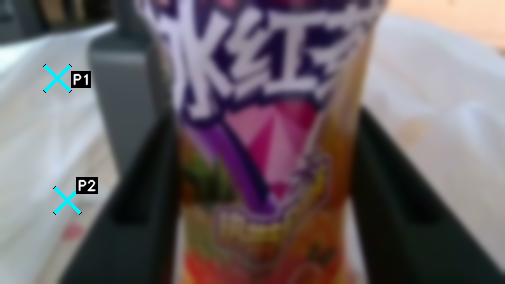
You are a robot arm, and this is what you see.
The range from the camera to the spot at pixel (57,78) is 21 cm.
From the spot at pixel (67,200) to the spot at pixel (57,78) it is 7 cm.
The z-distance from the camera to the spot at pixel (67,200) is 21 cm.
